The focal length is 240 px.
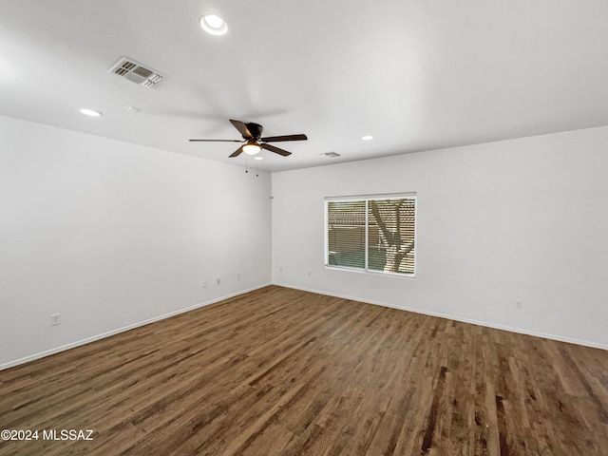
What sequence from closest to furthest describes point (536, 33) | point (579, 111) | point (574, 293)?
point (536, 33) < point (579, 111) < point (574, 293)

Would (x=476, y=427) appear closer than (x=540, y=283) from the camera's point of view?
Yes

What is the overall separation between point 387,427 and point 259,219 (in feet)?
15.1

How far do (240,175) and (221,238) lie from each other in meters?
1.47

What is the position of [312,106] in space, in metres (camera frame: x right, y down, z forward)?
(0.08, -1.24, 2.43)

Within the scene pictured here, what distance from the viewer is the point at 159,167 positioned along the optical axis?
12.8ft

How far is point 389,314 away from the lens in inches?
161

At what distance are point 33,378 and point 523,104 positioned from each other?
571 cm

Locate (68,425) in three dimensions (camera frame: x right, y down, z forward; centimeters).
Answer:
(-186, 156, 188)

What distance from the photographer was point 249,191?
5.47 metres

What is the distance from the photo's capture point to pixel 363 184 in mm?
4715

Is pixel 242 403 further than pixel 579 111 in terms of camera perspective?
No

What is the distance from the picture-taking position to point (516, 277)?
3.43 m

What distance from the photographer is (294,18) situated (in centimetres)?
134

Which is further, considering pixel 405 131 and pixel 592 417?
pixel 405 131

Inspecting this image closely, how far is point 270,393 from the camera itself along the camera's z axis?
220 cm

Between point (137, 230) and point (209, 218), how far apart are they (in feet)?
4.07

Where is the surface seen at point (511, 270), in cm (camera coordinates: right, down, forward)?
(302, 62, 346)

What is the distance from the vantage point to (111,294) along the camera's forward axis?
3.41 metres

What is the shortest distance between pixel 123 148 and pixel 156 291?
225 centimetres

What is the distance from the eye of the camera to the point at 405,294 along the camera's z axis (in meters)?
4.30

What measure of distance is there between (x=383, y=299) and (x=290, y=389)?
110 inches

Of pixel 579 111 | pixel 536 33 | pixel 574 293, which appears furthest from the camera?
pixel 574 293
